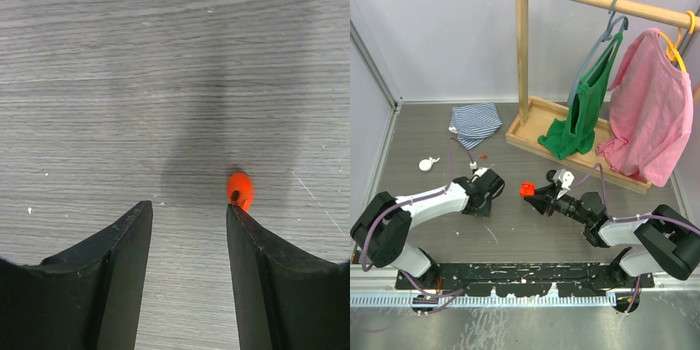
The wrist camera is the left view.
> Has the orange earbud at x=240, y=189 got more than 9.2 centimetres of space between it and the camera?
Yes.
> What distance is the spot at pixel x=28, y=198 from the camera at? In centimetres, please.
18.7 centimetres.
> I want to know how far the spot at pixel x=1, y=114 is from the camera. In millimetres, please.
163 millimetres.
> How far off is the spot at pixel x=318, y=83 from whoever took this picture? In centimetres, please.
12.0 centimetres.
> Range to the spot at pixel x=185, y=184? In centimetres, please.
15.7 centimetres.
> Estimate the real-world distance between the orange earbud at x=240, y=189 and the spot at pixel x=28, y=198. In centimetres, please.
13.4 centimetres.
